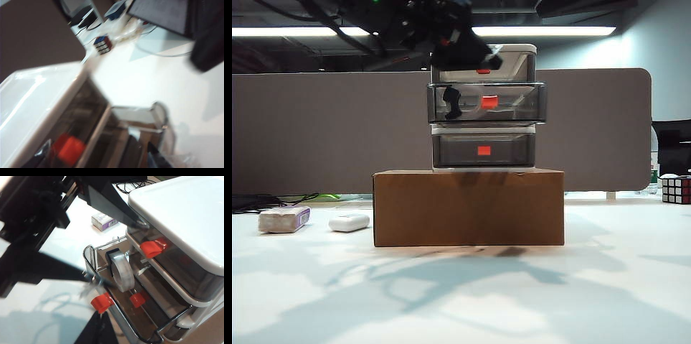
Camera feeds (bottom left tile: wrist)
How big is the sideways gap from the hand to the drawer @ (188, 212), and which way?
right 7 centimetres

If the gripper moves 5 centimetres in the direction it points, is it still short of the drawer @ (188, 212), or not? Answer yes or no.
yes

